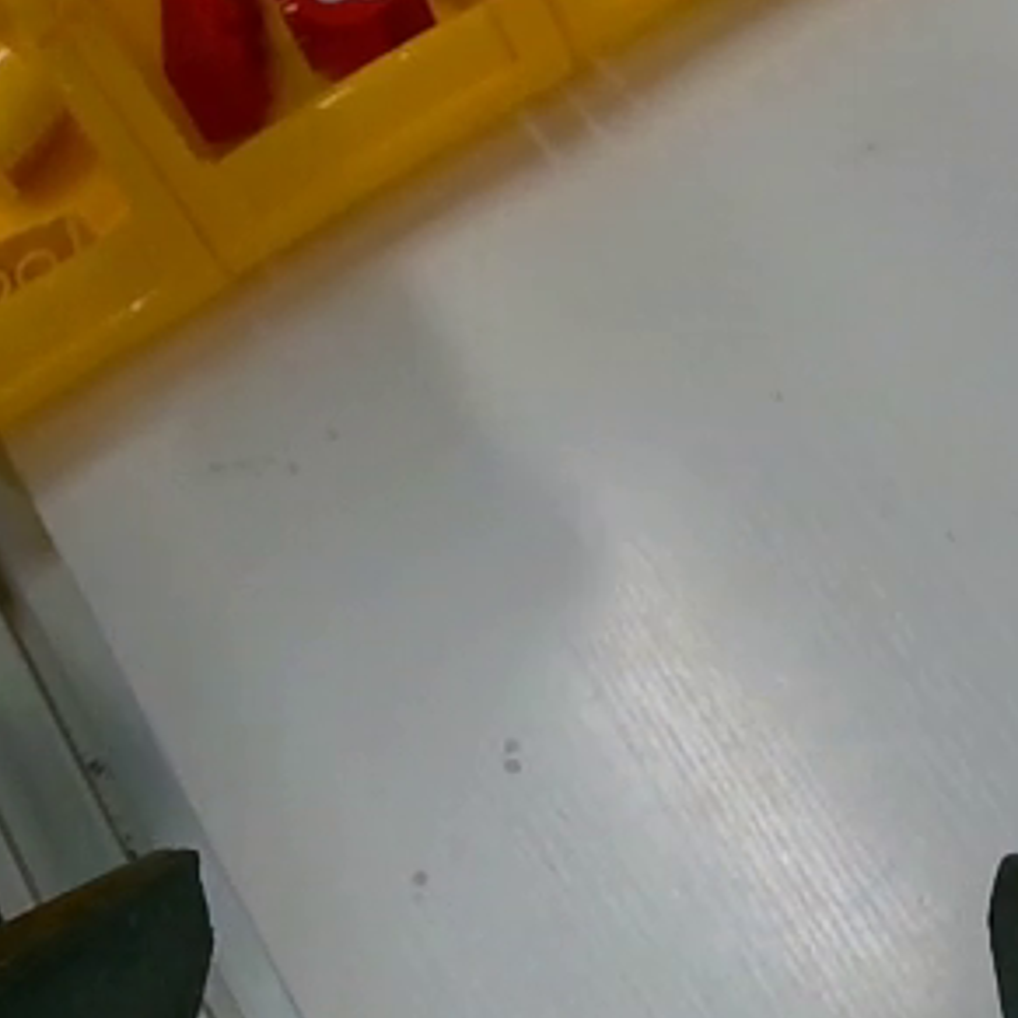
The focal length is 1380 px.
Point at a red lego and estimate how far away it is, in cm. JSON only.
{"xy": [215, 22], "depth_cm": 42.4}
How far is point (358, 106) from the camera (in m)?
0.39
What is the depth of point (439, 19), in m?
0.45
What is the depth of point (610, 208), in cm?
41.9
